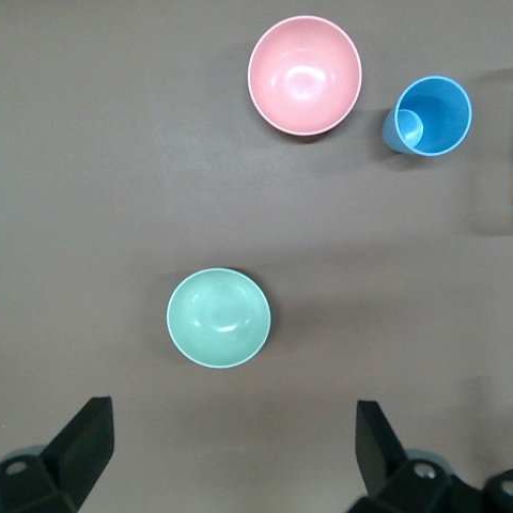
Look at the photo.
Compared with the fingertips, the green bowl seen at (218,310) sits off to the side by 2.0 inches left.
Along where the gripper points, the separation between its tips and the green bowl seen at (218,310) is 16.4 inches.
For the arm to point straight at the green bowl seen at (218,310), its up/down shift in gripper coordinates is 2.5 inches down.
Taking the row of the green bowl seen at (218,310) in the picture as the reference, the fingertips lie below it.
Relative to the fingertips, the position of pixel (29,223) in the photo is higher.
